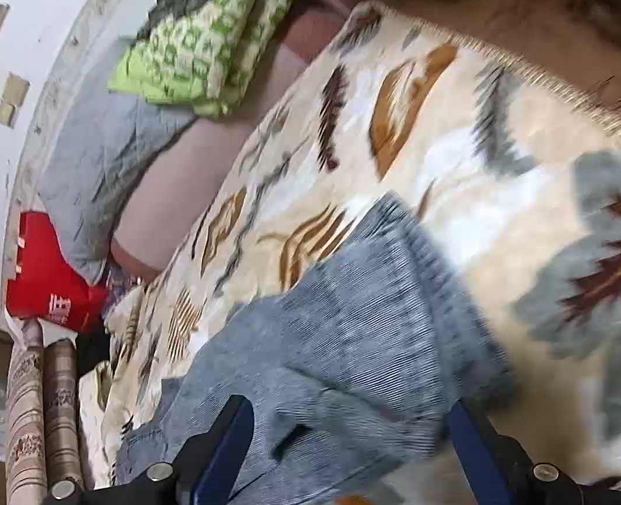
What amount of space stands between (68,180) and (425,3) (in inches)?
34.29

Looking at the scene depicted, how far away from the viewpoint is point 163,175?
2.424 feet

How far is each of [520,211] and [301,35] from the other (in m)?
0.583

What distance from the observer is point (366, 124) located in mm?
353

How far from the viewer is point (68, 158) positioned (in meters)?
0.754

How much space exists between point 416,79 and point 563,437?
31.2 centimetres

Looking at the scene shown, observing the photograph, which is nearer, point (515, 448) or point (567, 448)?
point (515, 448)

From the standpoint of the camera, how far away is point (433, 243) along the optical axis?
213 mm

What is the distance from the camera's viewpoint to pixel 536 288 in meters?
0.149

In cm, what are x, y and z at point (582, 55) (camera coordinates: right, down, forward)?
(17.9, -14.7, 16.7)

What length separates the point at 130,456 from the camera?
1.418 ft

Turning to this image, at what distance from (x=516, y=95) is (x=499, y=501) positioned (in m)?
0.246

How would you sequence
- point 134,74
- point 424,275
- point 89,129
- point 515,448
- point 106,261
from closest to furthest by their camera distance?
point 515,448 → point 424,275 → point 134,74 → point 89,129 → point 106,261

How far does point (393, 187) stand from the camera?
27.3cm

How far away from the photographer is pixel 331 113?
0.432 metres

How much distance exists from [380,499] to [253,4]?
69.5 centimetres

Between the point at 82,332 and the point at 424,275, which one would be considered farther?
the point at 82,332

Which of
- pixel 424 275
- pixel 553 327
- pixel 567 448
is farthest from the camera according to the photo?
pixel 424 275

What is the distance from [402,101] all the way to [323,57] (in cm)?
32.4

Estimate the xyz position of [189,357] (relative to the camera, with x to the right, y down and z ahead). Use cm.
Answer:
(-17.3, 14.2, 46.9)

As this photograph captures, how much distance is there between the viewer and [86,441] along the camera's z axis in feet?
2.322

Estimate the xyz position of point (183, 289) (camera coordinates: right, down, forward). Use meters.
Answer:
(-0.226, 0.061, 0.608)

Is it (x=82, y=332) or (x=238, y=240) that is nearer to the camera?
(x=238, y=240)
